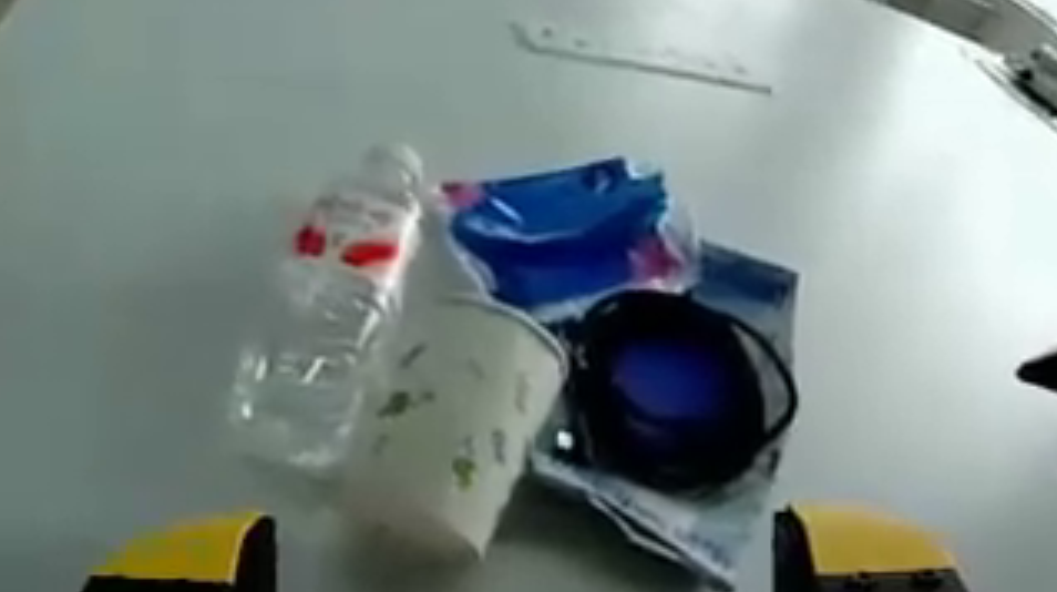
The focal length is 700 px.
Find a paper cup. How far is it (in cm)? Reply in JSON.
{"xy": [463, 404], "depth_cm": 22.2}
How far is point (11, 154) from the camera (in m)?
0.315
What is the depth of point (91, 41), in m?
0.419
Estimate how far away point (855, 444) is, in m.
0.338
